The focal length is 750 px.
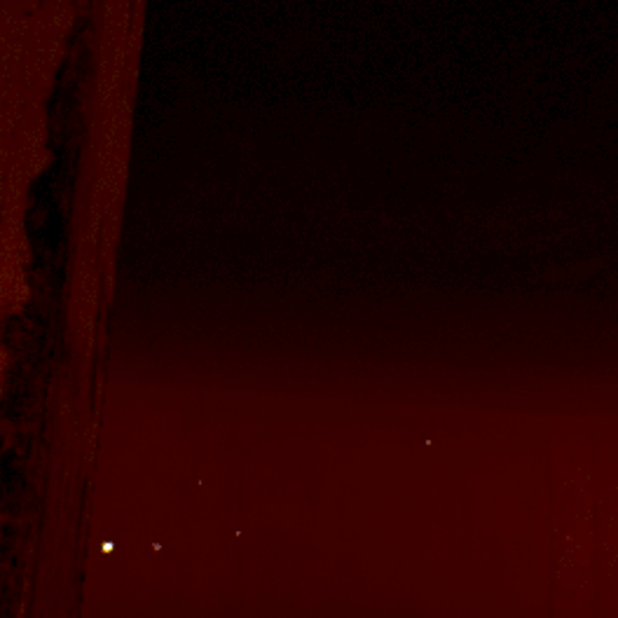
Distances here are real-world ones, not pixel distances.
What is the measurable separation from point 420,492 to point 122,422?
140 inches

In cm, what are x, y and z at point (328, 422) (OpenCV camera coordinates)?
(23, 137, 879)

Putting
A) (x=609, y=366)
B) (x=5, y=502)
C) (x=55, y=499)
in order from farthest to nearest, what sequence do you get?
(x=609, y=366) > (x=55, y=499) > (x=5, y=502)

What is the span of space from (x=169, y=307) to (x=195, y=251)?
1246mm

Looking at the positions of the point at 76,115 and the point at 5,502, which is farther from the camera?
the point at 76,115

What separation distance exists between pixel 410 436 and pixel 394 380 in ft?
5.42

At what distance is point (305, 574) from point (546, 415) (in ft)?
11.6

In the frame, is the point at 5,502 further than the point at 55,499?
No

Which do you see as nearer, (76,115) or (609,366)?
(76,115)

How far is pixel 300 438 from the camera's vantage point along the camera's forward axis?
28.5 ft

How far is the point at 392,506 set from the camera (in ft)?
28.4

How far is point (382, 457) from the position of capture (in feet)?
28.8

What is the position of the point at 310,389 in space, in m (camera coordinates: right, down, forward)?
(0.01, 0.93, 8.36)

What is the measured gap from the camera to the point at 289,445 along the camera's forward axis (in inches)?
341

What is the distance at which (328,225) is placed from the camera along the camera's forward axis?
3.80 meters

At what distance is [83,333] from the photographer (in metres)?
1.15

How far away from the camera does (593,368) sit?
6.48m

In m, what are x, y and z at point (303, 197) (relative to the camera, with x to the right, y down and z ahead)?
(-0.03, -0.50, 3.46)

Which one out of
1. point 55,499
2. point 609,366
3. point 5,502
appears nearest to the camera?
point 5,502

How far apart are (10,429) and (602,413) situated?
29.6 feet

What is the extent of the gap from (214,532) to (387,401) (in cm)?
253

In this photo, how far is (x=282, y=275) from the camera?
438 cm

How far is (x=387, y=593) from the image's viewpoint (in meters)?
8.40
